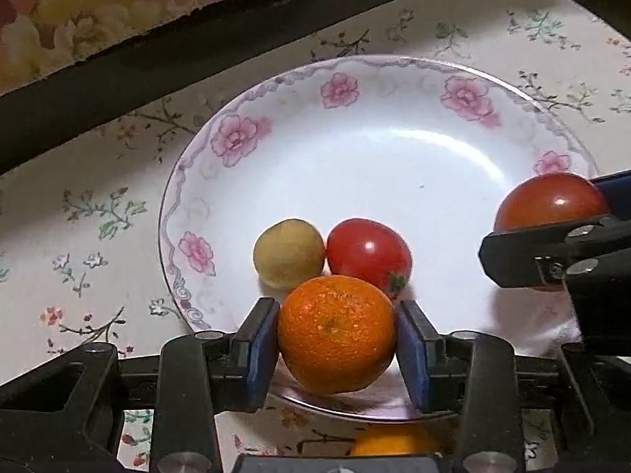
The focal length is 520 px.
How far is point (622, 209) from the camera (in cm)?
16.2
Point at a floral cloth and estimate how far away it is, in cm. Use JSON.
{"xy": [43, 263], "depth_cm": 22.1}
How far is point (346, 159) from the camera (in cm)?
24.9
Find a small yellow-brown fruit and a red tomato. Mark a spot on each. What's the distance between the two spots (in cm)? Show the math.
Small yellow-brown fruit: at (290, 254), depth ≈ 18.9 cm
Red tomato: at (367, 250), depth ≈ 18.4 cm
Gap across the image ≈ 2.8 cm
Depth gap = 18.9 - 18.4 = 0.5 cm
Distance = √(gap across the image² + depth gap²) = √(2.8² + 0.5²) = 2.8 cm
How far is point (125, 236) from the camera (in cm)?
23.2
